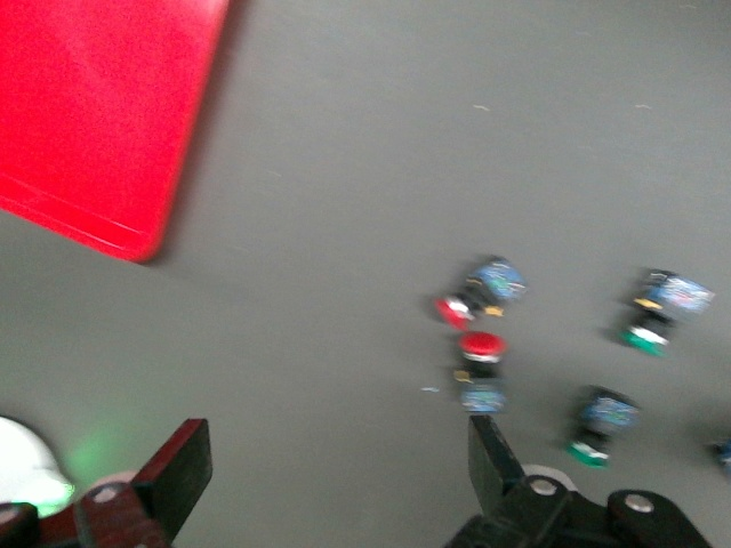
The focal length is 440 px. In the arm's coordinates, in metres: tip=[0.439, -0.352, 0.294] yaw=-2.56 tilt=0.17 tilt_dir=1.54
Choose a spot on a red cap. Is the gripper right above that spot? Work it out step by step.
Red cap: at (478, 343)
Where the gripper would land: (386, 274)
Gap right in the picture ≈ 0.091 m
Gap up in the picture ≈ -0.064 m
Picture right, in the arm's axes = (cos(yaw), sin(yaw)) = (cos(-2.56), sin(-2.56)) = (-0.836, -0.549)
Picture up, in the arm's axes = (-sin(yaw), cos(yaw)) = (0.549, -0.836)
Move = gap right * picture right + gap up * picture up = 0.091 * (-0.836, -0.549) + (-0.064) * (0.549, -0.836) = (-0.111, 0.004) m
New position = tip + move = (0.439, -0.352) + (-0.111, 0.004) = (0.328, -0.348) m
Distance to move = sqrt((-0.111)^2 + 0.004^2) = 0.111 m
Lined up (within 0.02 m)? 0.111 >= 0.02, so no
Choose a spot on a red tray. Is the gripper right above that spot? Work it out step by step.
Red tray: at (103, 80)
Where the gripper would land: (386, 274)
Gap right in the picture ≈ -0.277 m
Gap up in the picture ≈ 0.198 m
Picture right, in the arm's axes = (cos(yaw), sin(yaw)) = (cos(-2.56), sin(-2.56)) = (-0.836, -0.549)
Picture up, in the arm's axes = (-sin(yaw), cos(yaw)) = (0.549, -0.836)
Move = gap right * picture right + gap up * picture up = -0.277 * (-0.836, -0.549) + 0.198 * (0.549, -0.836) = (0.340, -0.013) m
New position = tip + move = (0.439, -0.352) + (0.340, -0.013) = (0.779, -0.365) m
Distance to move = sqrt(0.340^2 + (-0.013)^2) = 0.340 m
Lined up (within 0.02 m)? 0.340 >= 0.02, so no
